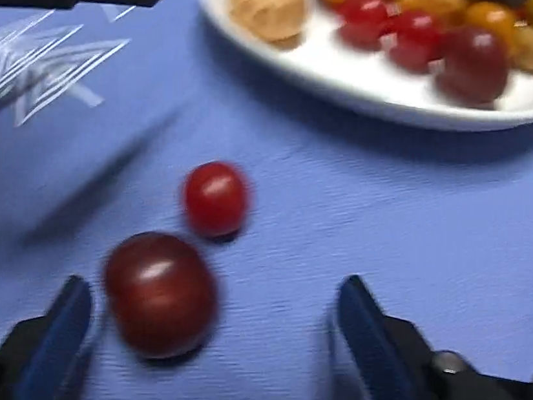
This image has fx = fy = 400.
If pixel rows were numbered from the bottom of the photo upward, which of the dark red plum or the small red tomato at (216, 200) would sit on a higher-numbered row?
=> The small red tomato.
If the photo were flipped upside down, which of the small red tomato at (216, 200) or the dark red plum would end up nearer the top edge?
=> The dark red plum.
